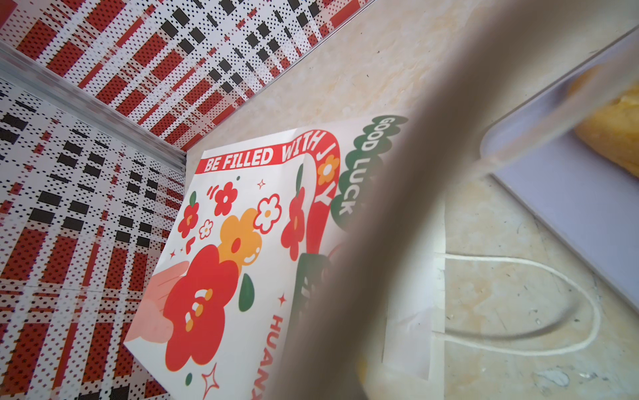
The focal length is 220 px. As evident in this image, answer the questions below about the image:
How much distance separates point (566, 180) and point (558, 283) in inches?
3.34

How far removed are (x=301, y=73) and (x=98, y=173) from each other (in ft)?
1.421

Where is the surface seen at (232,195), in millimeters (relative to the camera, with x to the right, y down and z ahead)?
(-122, -3, 298)

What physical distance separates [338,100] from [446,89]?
16.1 centimetres

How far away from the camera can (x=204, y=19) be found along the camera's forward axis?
0.427 metres

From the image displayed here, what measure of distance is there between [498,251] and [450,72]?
0.222 m

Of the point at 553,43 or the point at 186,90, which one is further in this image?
the point at 186,90

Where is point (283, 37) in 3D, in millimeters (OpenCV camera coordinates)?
(-89, -331, 495)

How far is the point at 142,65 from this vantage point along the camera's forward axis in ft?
1.455

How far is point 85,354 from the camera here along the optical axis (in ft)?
0.988

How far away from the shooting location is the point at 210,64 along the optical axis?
1.583ft

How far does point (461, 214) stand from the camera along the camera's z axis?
0.226m

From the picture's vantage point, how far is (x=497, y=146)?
0.232 metres

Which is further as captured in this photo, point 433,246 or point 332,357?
point 433,246

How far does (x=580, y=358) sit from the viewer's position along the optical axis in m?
0.157

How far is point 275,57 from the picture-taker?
1.700ft

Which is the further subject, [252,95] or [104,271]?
[252,95]
